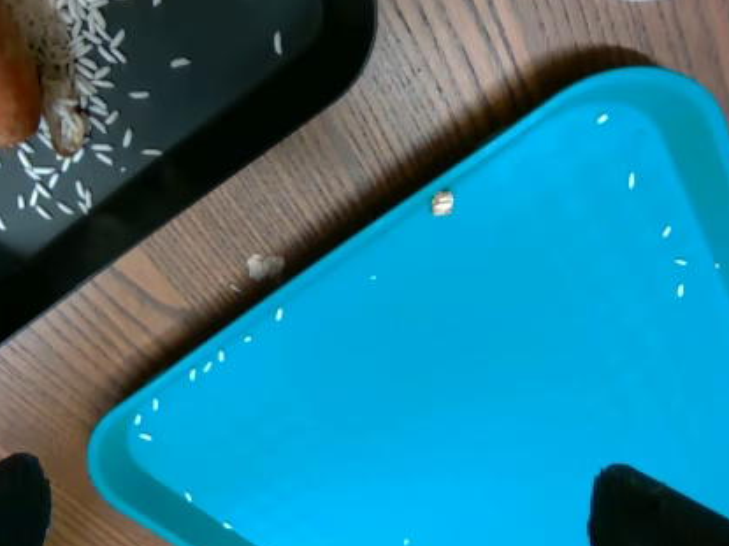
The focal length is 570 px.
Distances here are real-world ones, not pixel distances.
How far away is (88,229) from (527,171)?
0.545 feet

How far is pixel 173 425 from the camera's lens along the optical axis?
0.26 meters

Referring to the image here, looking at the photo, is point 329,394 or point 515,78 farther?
point 329,394

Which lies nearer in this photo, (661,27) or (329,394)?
(661,27)

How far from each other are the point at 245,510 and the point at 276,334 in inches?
4.56

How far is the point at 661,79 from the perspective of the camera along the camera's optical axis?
0.20m

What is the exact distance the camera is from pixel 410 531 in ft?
1.07

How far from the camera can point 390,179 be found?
223mm

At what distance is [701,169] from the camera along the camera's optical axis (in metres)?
0.23

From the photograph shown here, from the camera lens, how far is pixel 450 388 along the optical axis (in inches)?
10.86

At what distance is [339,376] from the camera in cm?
26.0

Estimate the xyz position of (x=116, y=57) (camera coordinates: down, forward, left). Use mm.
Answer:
(-70, 179, 80)

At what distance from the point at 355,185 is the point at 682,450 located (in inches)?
9.86

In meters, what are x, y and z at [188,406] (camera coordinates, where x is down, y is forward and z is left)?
(0.061, 0.254, 0.080)

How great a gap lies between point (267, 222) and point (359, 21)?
0.08m

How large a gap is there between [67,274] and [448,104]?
0.15 metres

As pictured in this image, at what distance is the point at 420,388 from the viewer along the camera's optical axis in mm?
273

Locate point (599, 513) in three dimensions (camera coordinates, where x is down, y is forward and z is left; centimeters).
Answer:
(4.0, 9.6, -3.9)

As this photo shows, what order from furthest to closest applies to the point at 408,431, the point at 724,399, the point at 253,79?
the point at 724,399, the point at 408,431, the point at 253,79

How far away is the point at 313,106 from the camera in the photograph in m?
0.17

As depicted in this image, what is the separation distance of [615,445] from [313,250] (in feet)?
0.68

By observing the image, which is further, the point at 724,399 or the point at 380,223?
the point at 724,399

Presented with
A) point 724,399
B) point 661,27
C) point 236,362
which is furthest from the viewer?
point 724,399
